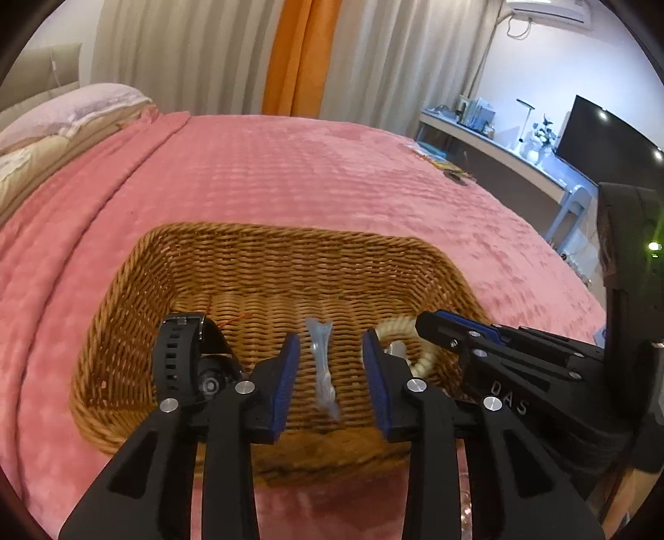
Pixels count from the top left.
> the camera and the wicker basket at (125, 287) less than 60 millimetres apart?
no
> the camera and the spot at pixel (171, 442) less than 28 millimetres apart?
no
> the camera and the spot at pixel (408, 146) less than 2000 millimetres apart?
yes
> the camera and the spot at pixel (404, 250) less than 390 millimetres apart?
yes
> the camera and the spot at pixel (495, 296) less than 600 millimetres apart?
yes
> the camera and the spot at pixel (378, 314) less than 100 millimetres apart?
no
